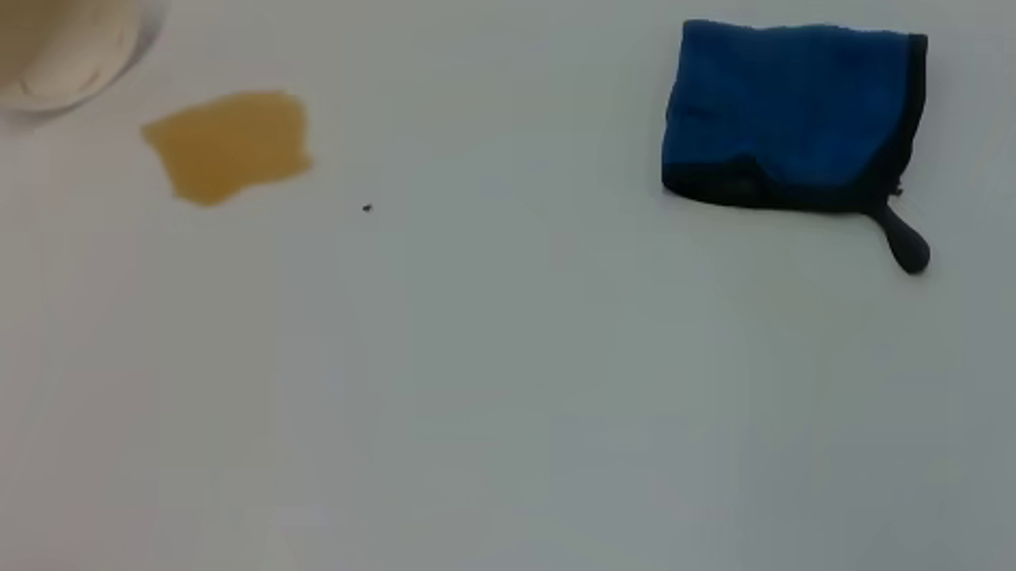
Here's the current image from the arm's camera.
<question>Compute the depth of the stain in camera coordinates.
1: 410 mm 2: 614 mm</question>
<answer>2</answer>
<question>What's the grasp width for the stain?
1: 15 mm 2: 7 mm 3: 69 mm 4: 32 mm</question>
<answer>3</answer>
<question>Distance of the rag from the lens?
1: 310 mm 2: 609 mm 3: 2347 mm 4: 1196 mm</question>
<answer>2</answer>
